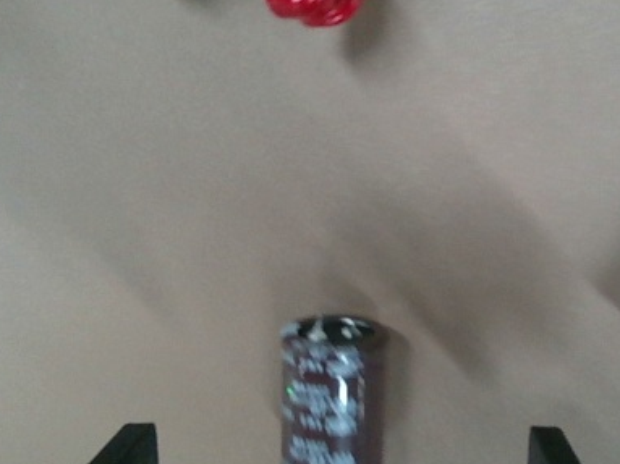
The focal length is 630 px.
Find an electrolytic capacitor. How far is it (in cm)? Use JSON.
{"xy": [332, 406], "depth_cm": 16.5}
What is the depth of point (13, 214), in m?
0.21
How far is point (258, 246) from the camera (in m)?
0.19
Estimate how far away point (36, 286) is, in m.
0.22
